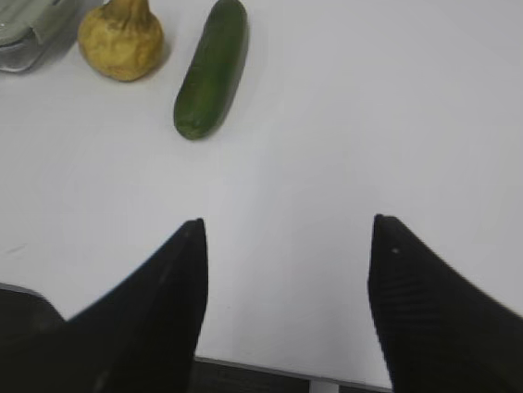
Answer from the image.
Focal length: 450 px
**Question:** After exchanging the two side halves of this picture, would the left half contain the part of the lunch box @ [28, 4]?
**Answer:** no

**Question:** From the camera's view, a person staring at the pear hears 'look at the cucumber'. Which way do they turn, right or left?
**Answer:** right

**Question:** If the camera were centred on the pear and should pan to centre the cucumber, which pan direction would be an error, left or right?
**Answer:** left

